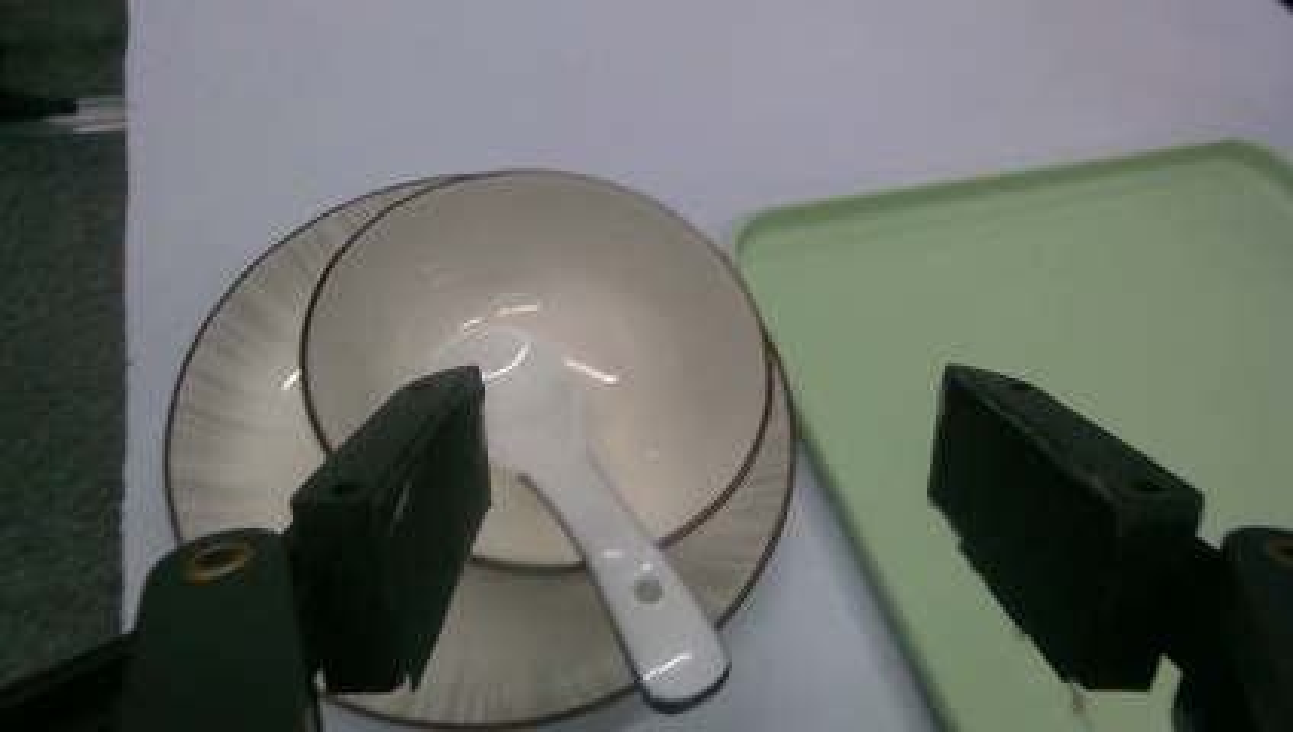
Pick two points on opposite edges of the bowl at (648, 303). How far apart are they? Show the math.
True size ≈ 11.3 cm
Edge pixels: (326, 272), (765, 399)
Size in pixels = sqrt((765 - 326)^2 + (399 - 272)^2) = 457 px
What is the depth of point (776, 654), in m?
0.206
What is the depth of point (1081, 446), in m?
0.075
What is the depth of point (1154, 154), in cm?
36.8
